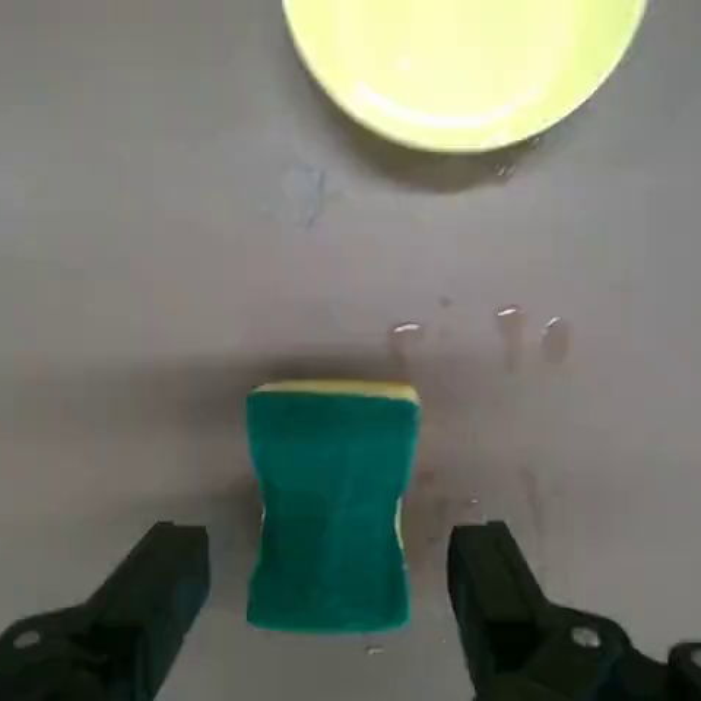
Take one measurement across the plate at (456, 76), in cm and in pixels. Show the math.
Actual size: about 9.6 cm
Edge pixels: (314, 75), (606, 75)
Size in pixels = 606 - 314 = 292 px
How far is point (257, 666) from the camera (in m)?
0.271
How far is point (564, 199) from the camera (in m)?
0.234
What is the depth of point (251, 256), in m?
0.239
